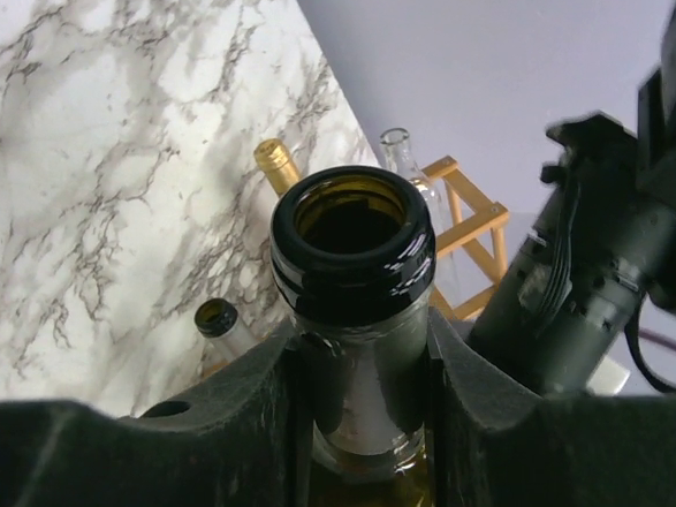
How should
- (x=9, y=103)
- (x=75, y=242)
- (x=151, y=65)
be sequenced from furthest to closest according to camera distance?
(x=151, y=65) → (x=75, y=242) → (x=9, y=103)

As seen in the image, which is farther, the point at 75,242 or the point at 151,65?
the point at 151,65

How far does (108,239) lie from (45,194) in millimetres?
54

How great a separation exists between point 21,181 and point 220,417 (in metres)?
0.32

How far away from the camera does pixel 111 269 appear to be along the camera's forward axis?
382mm

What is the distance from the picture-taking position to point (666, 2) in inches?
17.80

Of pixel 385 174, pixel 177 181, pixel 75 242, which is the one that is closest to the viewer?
pixel 385 174

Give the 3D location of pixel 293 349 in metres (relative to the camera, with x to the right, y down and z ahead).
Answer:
(-0.009, 0.020, 0.106)

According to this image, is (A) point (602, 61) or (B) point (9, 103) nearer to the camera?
(B) point (9, 103)

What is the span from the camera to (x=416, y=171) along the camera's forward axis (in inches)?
20.12

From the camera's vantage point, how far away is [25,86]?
32.0 centimetres

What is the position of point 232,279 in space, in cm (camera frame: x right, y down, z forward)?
(-10.1, 2.5, 49.9)

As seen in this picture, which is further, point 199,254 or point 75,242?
point 199,254

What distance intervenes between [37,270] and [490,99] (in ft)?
1.75

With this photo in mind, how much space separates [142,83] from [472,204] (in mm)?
328

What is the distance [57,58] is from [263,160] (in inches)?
6.29

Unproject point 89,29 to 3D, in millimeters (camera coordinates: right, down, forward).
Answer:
(-166, -151, 351)

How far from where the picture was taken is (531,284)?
20.8 cm

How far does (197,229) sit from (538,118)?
458 millimetres

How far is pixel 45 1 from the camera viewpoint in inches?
12.80

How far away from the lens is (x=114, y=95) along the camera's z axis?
14.62 inches

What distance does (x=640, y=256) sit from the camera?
19.2 centimetres

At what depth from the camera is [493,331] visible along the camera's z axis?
8.61 inches
